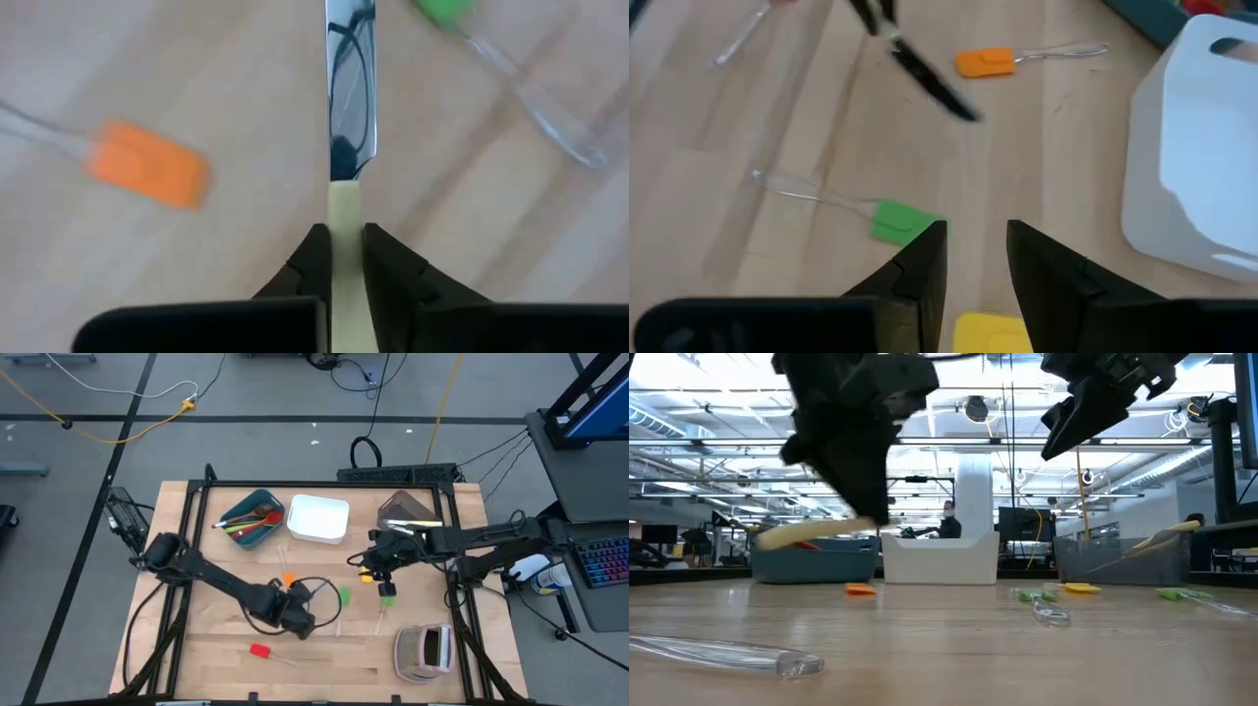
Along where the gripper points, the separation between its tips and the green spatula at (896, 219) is 135 mm.
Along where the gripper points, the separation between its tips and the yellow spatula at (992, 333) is 81 mm.
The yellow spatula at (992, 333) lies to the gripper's right.
